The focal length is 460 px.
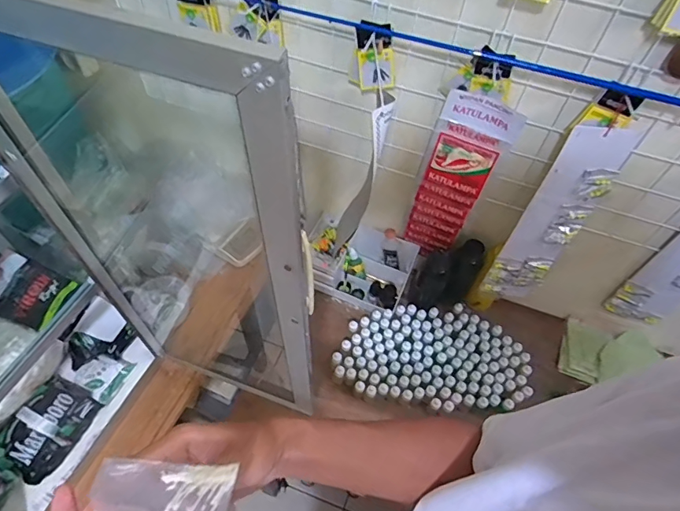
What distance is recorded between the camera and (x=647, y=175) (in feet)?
2.19

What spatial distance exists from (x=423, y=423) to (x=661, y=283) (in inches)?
22.68

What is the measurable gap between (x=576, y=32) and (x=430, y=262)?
0.44 metres

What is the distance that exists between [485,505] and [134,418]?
1.911ft

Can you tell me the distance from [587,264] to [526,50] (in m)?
0.44

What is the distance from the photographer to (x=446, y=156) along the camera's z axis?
2.441 ft

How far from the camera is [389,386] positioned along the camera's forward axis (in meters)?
0.85

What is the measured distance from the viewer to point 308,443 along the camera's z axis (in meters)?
0.43

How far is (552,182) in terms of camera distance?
68.1cm

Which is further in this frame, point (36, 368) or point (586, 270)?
point (586, 270)

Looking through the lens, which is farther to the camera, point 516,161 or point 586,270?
point 586,270

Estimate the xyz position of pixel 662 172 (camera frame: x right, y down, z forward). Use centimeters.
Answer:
(46.0, -11.8, 65.5)

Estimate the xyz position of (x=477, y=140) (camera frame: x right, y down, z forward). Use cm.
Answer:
(21.2, -17.7, 70.7)

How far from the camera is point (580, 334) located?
95.0cm

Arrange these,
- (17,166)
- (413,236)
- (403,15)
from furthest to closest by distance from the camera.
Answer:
(413,236), (403,15), (17,166)

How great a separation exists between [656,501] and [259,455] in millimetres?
281

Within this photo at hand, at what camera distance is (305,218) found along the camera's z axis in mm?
1027

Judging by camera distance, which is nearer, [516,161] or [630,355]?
[516,161]

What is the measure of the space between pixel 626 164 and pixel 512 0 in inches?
11.25

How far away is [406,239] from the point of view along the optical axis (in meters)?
0.96

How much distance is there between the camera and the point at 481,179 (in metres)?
0.75

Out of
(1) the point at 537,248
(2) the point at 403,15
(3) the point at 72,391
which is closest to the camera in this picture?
(2) the point at 403,15

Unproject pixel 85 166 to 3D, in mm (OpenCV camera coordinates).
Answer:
(-489, -171, 881)
